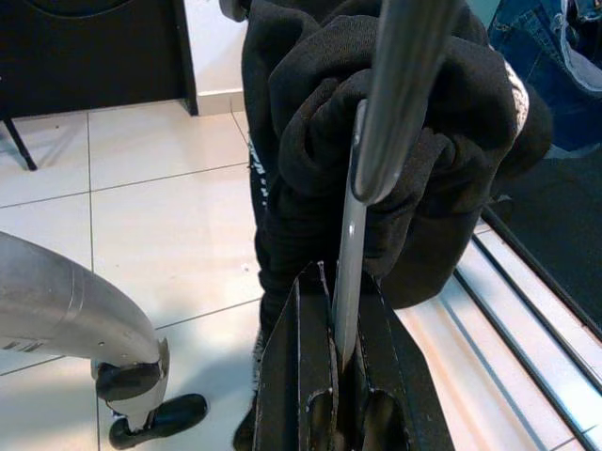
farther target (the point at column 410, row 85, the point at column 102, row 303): The point at column 102, row 303.
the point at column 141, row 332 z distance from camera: 18 in.
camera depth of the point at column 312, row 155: 4 in.
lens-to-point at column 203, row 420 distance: 30 in.
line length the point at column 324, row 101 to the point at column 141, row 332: 18 in.
